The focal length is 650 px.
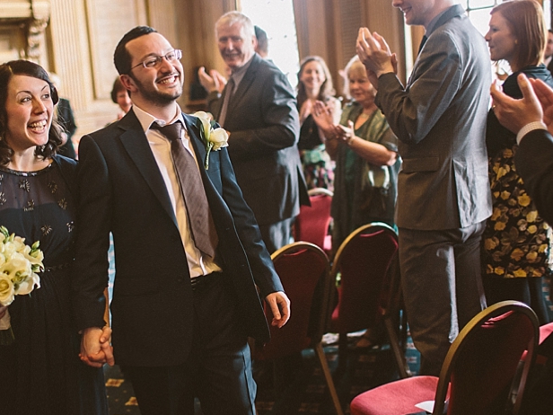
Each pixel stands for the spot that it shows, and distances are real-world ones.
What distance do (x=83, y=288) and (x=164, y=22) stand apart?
11.1 m

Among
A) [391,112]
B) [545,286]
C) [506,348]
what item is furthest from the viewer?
[545,286]

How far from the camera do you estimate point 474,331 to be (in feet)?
6.00

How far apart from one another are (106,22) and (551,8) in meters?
8.14

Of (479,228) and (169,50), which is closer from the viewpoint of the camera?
(169,50)

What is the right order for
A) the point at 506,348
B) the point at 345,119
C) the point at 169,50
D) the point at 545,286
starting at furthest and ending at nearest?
the point at 545,286
the point at 345,119
the point at 169,50
the point at 506,348

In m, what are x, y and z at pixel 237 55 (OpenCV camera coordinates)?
(-0.23, -0.89, 3.81)

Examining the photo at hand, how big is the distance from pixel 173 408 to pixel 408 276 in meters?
1.27

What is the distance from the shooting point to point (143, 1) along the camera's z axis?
40.2 ft

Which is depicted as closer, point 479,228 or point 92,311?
point 92,311

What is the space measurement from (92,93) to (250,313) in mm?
10468

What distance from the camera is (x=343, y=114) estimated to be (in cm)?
454

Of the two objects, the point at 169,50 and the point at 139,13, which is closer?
the point at 169,50

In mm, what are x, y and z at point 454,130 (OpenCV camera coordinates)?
(749, -324, 2806)

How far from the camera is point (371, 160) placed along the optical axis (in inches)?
155

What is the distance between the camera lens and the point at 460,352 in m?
1.83

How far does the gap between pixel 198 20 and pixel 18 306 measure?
10995 millimetres

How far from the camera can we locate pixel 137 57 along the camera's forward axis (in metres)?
2.24

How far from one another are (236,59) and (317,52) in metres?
6.09

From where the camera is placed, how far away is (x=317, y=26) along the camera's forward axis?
9.57 metres

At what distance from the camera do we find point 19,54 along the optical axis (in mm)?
10878

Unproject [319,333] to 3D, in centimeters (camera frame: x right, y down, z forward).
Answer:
(20, 60, 312)

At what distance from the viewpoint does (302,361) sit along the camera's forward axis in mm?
3880
